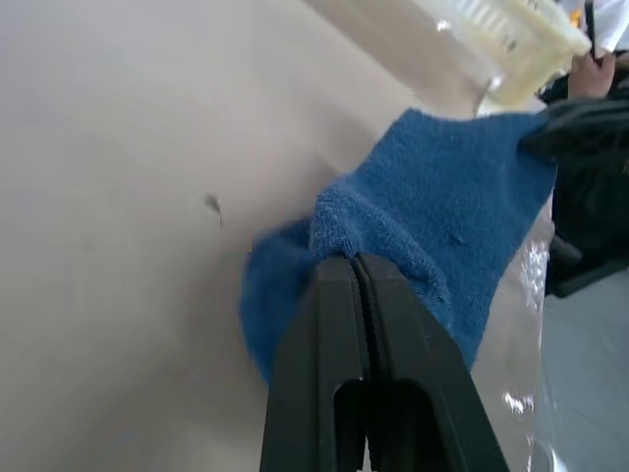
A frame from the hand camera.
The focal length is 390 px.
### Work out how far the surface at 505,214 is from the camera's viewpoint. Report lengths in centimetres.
16.8

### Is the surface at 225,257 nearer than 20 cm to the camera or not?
yep

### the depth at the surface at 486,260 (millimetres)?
153

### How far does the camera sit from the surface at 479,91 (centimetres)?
40.3

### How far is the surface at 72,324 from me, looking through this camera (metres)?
0.106

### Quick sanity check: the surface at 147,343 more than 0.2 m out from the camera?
nope

